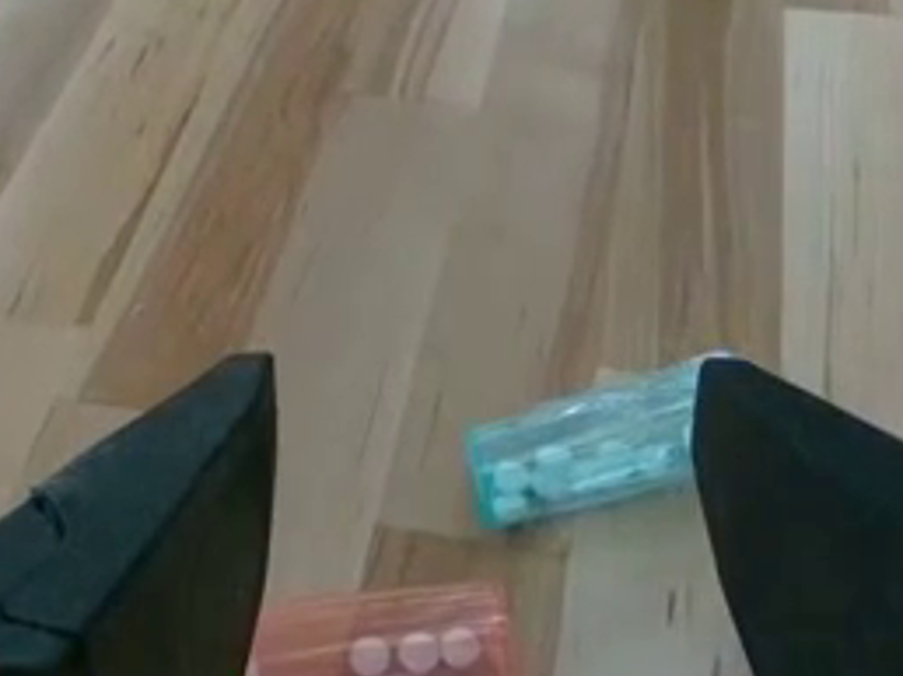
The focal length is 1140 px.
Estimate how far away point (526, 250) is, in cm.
30.1
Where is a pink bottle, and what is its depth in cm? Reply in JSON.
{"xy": [369, 653], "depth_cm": 22.9}
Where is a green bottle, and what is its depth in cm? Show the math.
Position in the image: (600, 450)
Endpoints: (593, 391), (621, 499)
Span in the image = sqrt((621 - 593)^2 + (499 - 391)^2) = 112 px
True span ≈ 2.4 cm
Distance = focal length * true span / span in the image = 1140 * 2.4 / 112 = 24.4 cm
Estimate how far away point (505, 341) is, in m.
0.28
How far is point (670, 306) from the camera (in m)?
0.28
